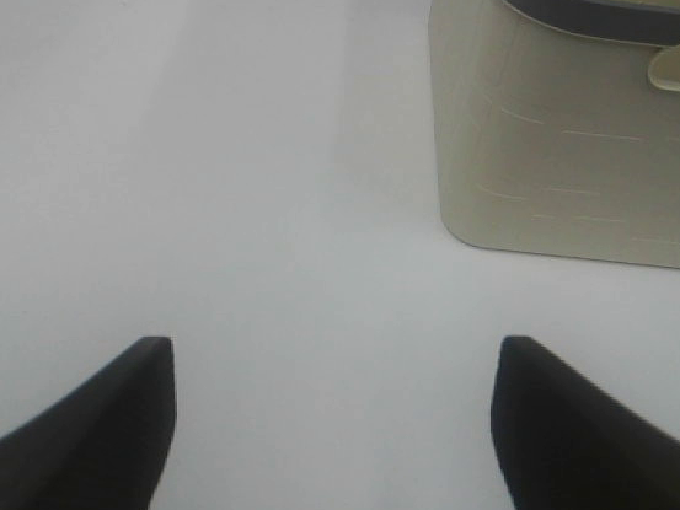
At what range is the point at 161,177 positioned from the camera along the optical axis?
47.4 cm

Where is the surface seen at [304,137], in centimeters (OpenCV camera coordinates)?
(-3.0, -10.0, 51.8)

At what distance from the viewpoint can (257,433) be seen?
14.42 inches

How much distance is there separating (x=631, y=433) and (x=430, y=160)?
0.445 metres

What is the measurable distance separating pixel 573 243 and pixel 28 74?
1.541 ft

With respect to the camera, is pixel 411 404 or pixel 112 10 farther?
pixel 112 10

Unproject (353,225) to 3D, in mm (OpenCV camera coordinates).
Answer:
(10, -22, 466)

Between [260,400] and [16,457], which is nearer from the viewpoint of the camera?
[16,457]

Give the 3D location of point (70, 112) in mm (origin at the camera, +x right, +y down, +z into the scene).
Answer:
(-223, -118, 505)

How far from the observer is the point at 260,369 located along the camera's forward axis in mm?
390

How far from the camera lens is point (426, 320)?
0.423 meters

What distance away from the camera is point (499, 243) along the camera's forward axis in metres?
0.458

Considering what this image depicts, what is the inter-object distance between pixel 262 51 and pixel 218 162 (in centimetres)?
15.5

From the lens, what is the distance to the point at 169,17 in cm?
59.6

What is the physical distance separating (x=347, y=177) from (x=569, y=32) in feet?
0.749

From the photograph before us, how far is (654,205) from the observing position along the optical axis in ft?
1.335

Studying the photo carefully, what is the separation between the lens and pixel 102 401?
3.57 inches

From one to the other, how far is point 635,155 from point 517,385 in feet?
1.008

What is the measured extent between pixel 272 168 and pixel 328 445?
0.225 meters

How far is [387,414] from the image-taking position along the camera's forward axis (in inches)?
14.99

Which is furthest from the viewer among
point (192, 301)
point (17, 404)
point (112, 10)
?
point (112, 10)

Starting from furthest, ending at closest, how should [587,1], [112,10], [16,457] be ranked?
[112,10]
[587,1]
[16,457]

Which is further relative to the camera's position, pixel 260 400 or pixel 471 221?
pixel 471 221
